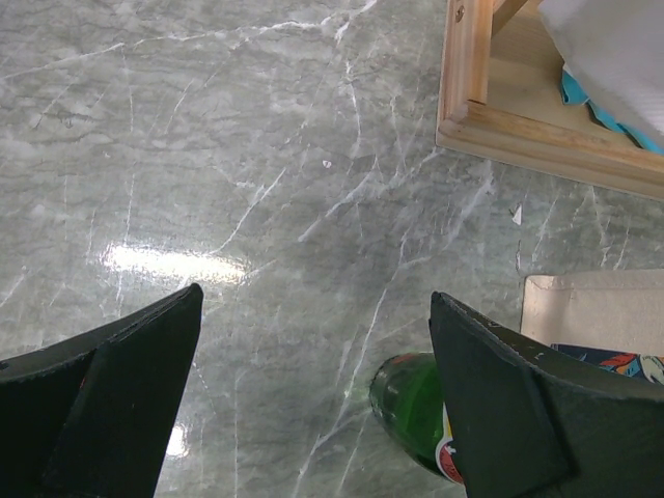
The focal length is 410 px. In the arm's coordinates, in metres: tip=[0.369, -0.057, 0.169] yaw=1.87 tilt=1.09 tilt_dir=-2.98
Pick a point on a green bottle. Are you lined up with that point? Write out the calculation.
Green bottle: pixel (405, 391)
Going straight down, the gripper lands at: (269, 314)
Offset right in the picture: about 0.078 m
Offset up in the picture: about -0.047 m
Picture right, in the arm's axes = (cos(yaw), sin(yaw)) = (cos(1.87), sin(1.87)) = (-0.295, 0.956)
Picture up, in the arm's axes = (-sin(yaw), cos(yaw)) = (-0.956, -0.295)
Move = offset right * picture right + offset up * picture up = 0.078 * (-0.295, 0.956) + (-0.047) * (-0.956, -0.295) = (0.022, 0.088) m
New position = tip + move = (0.369, -0.057) + (0.022, 0.088) = (0.391, 0.031) m
Length of the move = sqrt(0.022^2 + 0.088^2) = 0.091 m
Lined up (within 0.02 m)? 0.091 >= 0.02, so no
